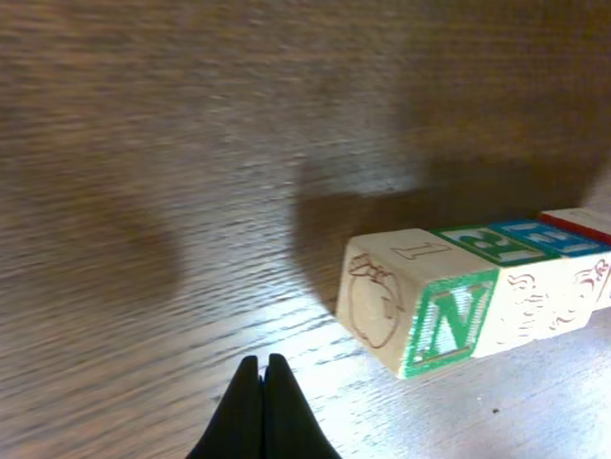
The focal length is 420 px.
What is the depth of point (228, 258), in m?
0.109
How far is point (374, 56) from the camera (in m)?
0.106
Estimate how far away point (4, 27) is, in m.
0.072
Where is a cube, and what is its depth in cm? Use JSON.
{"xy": [416, 286], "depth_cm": 10.2}
